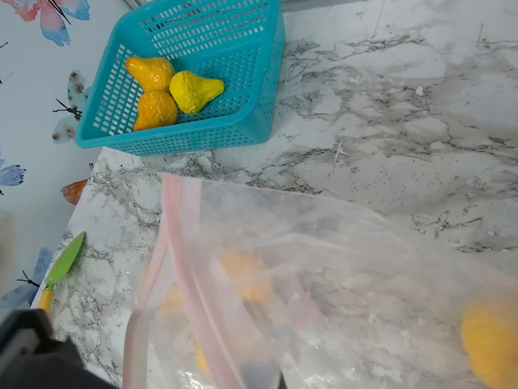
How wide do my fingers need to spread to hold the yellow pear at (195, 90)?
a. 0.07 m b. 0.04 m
a
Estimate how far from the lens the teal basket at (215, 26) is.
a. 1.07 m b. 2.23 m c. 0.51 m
c
